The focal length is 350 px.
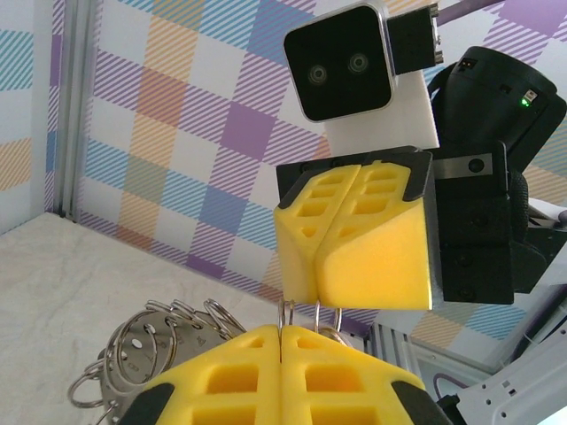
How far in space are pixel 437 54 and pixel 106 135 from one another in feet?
2.298

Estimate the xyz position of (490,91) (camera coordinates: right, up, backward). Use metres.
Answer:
(0.118, 0.068, -0.191)

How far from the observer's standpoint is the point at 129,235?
31.13 inches

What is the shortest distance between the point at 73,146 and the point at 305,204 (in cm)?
72.5

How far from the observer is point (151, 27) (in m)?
0.602

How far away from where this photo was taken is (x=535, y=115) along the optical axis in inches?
7.65

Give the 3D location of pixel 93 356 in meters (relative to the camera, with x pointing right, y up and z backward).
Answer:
(-0.261, -0.201, -0.486)

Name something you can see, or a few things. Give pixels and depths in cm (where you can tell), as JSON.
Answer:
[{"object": "small green light", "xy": [524, 100], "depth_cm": 18.9}, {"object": "keyring", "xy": [142, 341]}]

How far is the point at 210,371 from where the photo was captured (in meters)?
0.070

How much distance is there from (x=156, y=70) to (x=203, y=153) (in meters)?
0.171

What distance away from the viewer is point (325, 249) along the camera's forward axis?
91 mm

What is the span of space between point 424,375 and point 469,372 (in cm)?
12.8

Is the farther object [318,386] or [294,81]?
[294,81]

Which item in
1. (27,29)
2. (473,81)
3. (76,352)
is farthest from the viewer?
(27,29)

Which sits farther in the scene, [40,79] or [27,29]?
[40,79]

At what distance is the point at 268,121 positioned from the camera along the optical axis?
2.091 ft

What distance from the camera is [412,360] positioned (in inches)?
27.43

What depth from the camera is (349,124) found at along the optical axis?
0.542ft
